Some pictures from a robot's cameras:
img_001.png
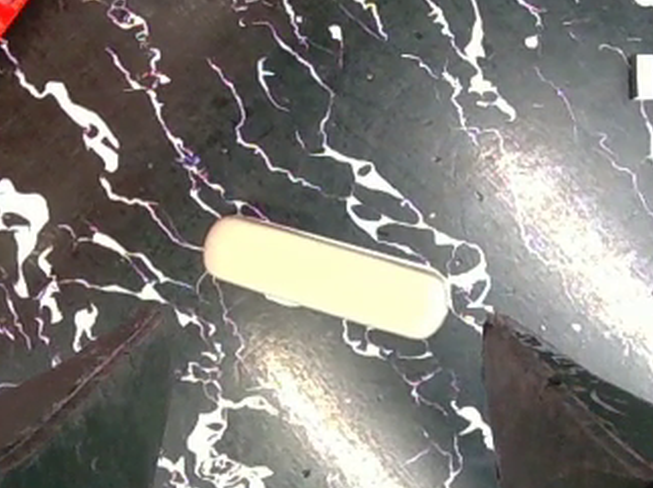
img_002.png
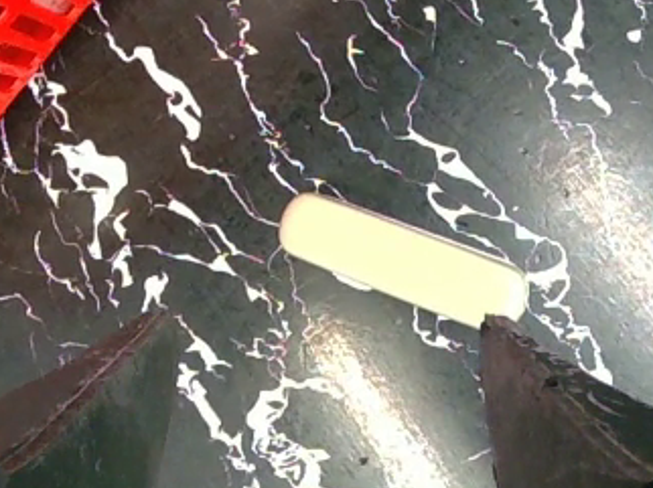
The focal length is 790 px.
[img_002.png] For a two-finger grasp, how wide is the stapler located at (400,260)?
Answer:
0.029 m
